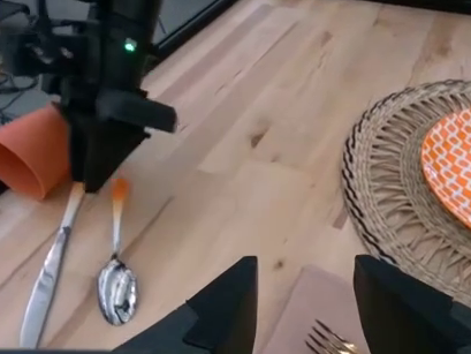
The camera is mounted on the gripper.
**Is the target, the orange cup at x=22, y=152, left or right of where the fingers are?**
Easy: left.

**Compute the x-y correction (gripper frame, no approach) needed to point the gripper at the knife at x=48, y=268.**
You'd move 22.0 centimetres left and 11.6 centimetres down.

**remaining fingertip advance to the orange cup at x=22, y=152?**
The orange cup at x=22, y=152 is 25.5 centimetres ahead.

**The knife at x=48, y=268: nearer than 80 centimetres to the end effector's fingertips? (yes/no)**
yes

